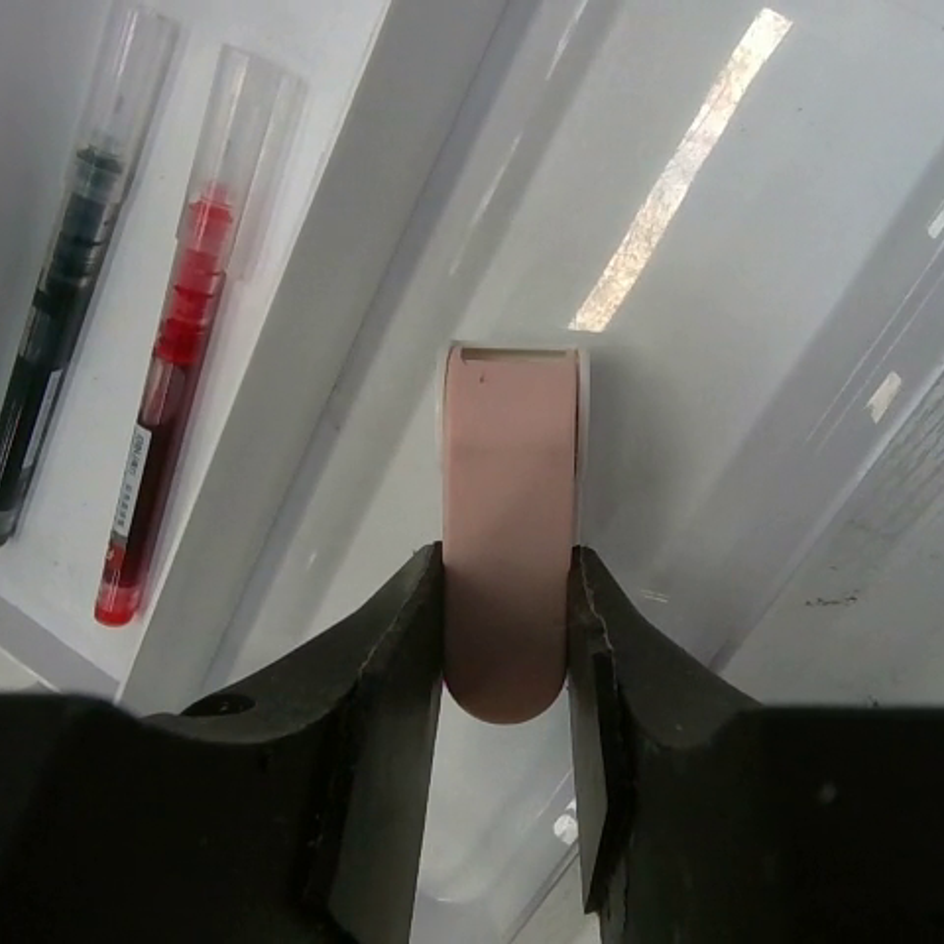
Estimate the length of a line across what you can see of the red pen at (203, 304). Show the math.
Real span ≈ 13.9 cm
Opposite edges: (126, 621), (263, 59)
Apparent span = sqrt((263 - 126)^2 + (621 - 59)^2) = 578 px
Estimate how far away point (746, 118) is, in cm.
13.5
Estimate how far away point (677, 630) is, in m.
0.165
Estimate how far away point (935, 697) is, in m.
0.156
